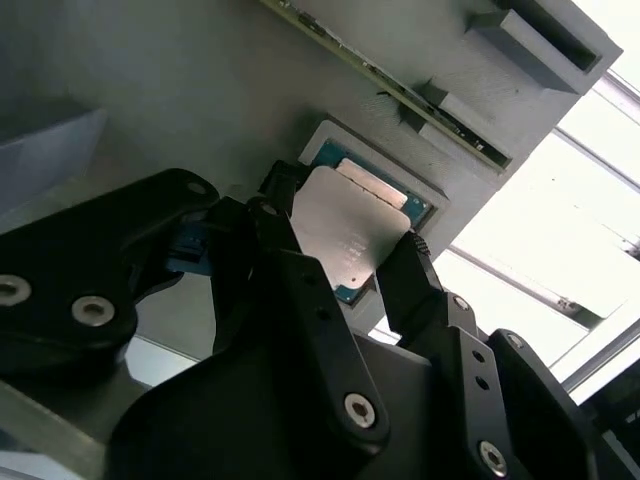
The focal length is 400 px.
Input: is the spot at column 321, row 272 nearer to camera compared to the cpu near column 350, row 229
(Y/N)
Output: Y
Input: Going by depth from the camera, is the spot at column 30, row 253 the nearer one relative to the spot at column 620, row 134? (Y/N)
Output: Y
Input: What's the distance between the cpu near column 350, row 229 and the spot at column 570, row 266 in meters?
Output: 0.11m
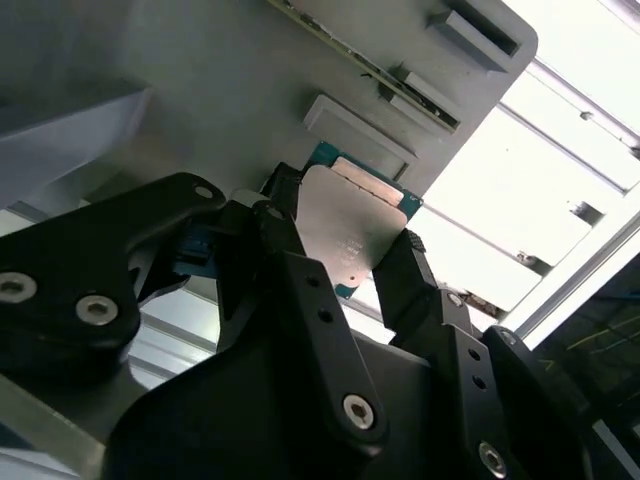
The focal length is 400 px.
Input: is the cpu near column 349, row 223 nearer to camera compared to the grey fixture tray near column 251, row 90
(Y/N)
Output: Y
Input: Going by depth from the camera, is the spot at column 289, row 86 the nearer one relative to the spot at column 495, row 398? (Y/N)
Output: N
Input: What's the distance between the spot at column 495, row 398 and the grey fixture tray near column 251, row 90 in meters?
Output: 0.16m
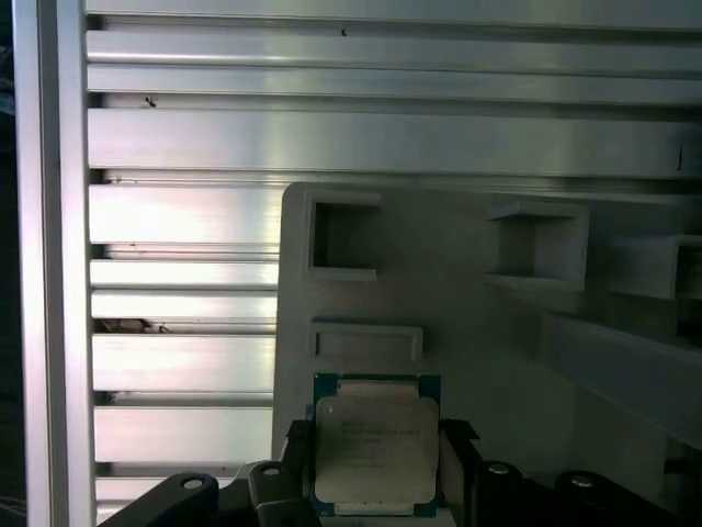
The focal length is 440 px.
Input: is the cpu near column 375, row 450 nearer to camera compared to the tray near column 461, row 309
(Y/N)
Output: Y
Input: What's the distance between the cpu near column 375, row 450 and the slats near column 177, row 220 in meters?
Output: 0.16m
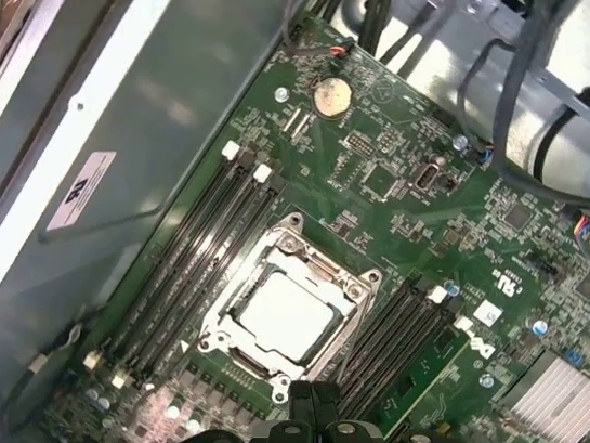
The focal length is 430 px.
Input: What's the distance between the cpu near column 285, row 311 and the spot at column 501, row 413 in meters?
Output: 0.15m
